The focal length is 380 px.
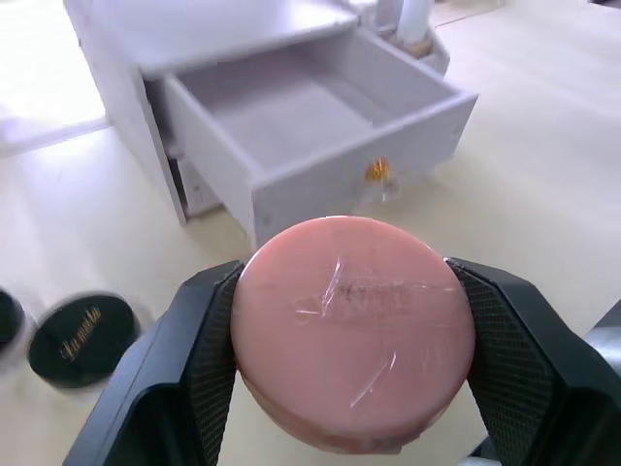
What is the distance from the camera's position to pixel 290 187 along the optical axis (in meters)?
0.17

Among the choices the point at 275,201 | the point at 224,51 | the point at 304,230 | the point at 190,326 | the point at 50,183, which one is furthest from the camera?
the point at 50,183

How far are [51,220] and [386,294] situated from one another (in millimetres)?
289

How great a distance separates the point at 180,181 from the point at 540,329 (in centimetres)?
23.8

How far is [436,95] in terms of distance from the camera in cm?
23.8

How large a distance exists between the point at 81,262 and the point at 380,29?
29.9cm

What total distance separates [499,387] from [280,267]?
1.91 inches

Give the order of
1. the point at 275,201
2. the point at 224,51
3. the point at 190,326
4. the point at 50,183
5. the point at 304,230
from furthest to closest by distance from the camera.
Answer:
the point at 50,183 → the point at 224,51 → the point at 275,201 → the point at 304,230 → the point at 190,326

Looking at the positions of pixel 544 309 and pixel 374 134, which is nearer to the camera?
pixel 544 309

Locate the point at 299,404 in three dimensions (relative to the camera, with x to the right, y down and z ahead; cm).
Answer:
(-0.2, 3.1, 6.8)

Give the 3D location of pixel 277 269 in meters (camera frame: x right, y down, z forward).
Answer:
(-0.007, 0.008, 0.084)

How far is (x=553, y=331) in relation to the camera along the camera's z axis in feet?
0.20

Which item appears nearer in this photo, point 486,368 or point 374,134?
point 486,368

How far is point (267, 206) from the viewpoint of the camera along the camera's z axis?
0.17 metres

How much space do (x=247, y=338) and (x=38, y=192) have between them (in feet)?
1.01

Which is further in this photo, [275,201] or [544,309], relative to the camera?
[275,201]

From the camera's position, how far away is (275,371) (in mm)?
71

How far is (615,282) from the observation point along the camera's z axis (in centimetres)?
26.1

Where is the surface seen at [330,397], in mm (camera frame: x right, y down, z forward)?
(4, 30, 68)

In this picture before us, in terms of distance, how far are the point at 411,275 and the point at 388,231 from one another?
0.042 feet

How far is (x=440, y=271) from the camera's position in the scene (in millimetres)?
85

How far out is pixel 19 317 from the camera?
210 millimetres

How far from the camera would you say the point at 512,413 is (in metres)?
0.07
